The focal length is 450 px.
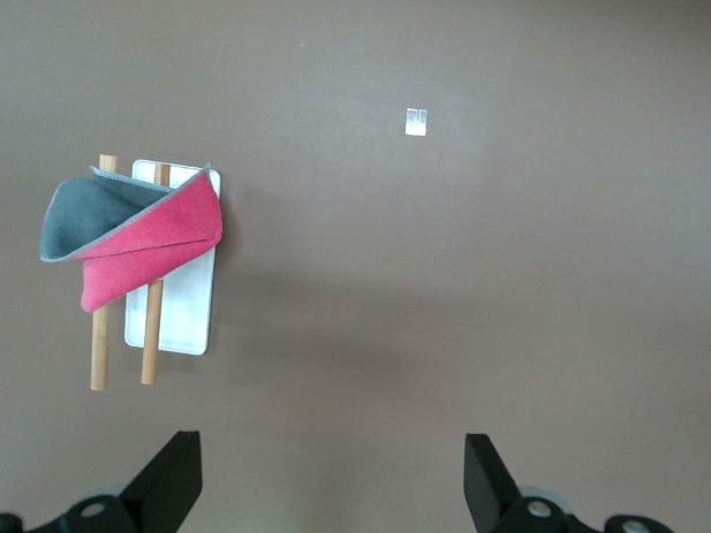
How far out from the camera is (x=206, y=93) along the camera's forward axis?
1.777 ft

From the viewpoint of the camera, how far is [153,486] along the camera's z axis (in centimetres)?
11.6

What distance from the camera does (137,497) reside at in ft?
0.372

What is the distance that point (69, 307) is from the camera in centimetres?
58.8

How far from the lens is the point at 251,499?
0.631 meters

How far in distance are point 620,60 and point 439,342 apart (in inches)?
16.14

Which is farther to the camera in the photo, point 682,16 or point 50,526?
point 682,16

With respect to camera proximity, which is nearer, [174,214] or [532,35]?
[174,214]

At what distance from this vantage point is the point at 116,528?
0.316ft

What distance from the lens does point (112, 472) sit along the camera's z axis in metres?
0.627

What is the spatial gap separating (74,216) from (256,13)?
31.0cm

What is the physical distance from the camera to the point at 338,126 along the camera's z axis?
546 millimetres

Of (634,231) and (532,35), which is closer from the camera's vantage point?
(532,35)

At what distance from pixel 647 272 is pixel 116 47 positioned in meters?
0.716

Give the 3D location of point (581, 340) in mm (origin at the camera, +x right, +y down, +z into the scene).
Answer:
(302, 99, 588)

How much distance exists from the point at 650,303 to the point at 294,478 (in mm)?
541

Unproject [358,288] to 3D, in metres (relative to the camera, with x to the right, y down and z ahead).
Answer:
(0.005, 0.029, 0.579)

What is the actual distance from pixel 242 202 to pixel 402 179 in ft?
0.663

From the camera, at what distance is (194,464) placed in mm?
145

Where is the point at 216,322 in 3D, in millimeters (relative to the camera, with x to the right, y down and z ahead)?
(-183, 74, 589)

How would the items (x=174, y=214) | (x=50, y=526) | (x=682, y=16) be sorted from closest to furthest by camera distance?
1. (x=50, y=526)
2. (x=174, y=214)
3. (x=682, y=16)

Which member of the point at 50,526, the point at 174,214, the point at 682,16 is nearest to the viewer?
the point at 50,526

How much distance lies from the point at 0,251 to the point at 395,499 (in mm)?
624
